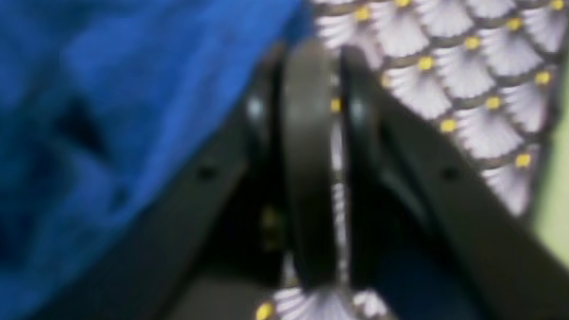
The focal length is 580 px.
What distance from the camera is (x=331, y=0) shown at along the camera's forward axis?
8.88 inches

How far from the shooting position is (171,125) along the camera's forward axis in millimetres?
190

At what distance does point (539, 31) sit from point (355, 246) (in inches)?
8.32

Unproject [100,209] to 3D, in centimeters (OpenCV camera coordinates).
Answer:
(-5.7, 1.5, 18.9)

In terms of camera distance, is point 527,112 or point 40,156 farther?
point 527,112

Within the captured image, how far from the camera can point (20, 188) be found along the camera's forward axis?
0.17 meters

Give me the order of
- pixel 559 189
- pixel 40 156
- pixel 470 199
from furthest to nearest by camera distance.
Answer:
1. pixel 559 189
2. pixel 40 156
3. pixel 470 199

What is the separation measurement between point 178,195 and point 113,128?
116 millimetres

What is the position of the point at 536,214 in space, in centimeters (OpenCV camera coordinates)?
(11.4, 2.4, 25.5)

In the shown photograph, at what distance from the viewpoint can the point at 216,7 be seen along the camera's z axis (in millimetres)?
202

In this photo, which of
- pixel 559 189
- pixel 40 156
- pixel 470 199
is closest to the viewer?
pixel 470 199

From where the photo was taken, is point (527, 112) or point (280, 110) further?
point (527, 112)

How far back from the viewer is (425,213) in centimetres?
7.8

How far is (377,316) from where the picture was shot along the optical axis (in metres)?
0.23

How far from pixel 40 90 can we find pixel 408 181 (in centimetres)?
12.8

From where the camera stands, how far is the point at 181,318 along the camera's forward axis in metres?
0.07

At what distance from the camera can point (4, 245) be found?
0.18 metres

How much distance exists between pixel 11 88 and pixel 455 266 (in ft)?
0.46

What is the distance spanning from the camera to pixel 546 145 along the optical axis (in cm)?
26.2

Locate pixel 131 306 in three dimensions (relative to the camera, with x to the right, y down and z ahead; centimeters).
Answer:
(-1.6, 1.5, 6.3)

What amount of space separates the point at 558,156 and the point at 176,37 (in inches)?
7.10

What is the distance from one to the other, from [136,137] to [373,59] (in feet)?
0.32
